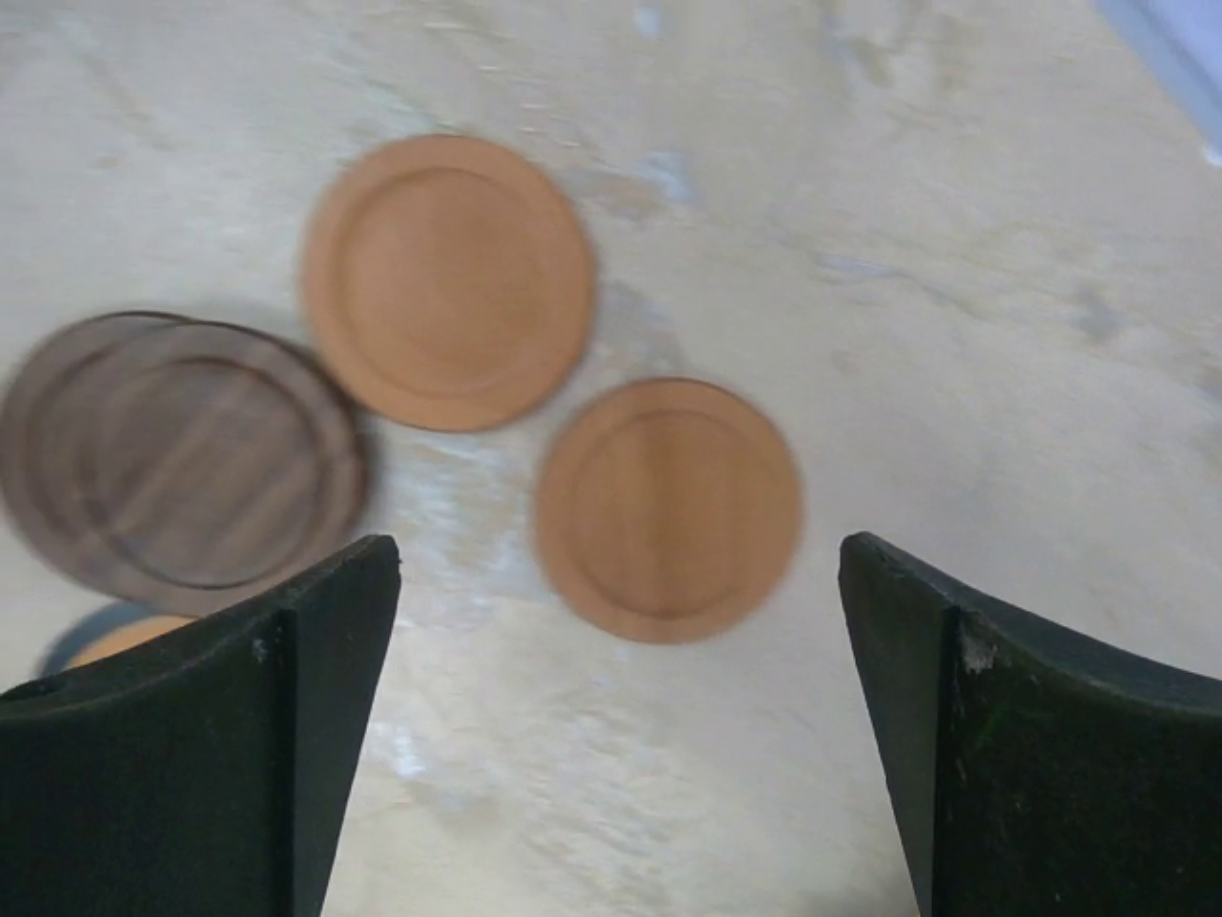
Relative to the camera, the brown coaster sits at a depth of 0.250m.
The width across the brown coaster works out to 0.091m.
